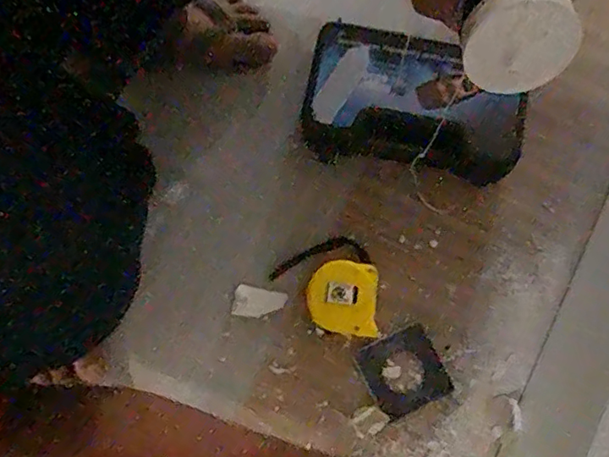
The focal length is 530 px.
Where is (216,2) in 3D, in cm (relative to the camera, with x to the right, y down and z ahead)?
(-10.1, -26.2, 63.4)

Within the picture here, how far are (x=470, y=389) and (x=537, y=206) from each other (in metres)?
0.223

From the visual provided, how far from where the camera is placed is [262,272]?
61.0 centimetres

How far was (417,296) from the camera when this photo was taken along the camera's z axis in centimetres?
59.3

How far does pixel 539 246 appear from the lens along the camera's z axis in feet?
1.922

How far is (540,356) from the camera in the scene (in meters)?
0.558

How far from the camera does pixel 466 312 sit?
58.5 cm

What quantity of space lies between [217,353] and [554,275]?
1.276 feet

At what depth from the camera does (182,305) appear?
59.3 centimetres

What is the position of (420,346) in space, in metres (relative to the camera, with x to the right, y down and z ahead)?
(0.130, 0.132, 0.576)

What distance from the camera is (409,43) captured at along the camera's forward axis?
58.9cm

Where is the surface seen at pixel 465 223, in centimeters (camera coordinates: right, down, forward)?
(18.7, -0.6, 59.8)

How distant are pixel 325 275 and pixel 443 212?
15.8cm

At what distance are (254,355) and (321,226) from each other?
0.164 metres

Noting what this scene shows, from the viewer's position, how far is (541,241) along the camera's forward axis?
58.6cm

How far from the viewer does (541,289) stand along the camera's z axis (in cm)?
57.7

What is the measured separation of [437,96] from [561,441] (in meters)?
0.389

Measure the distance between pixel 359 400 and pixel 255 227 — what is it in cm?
22.6
